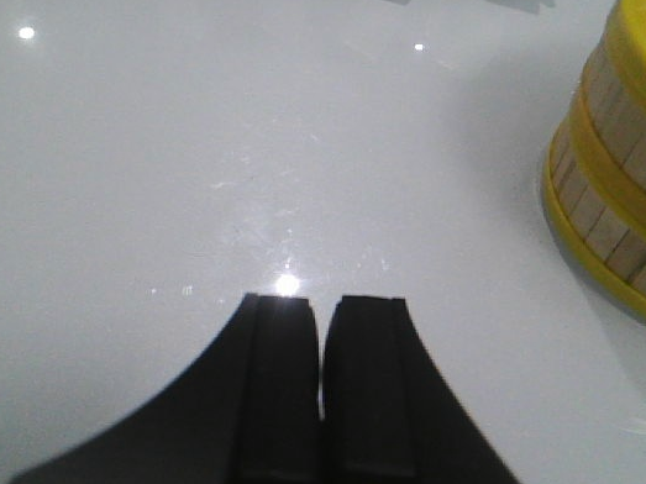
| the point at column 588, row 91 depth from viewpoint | 14.0in |
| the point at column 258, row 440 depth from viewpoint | 2.9in |
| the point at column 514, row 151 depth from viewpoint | 17.3in |
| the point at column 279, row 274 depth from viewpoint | 14.6in |
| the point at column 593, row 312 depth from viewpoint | 14.3in |
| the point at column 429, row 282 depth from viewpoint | 14.7in |
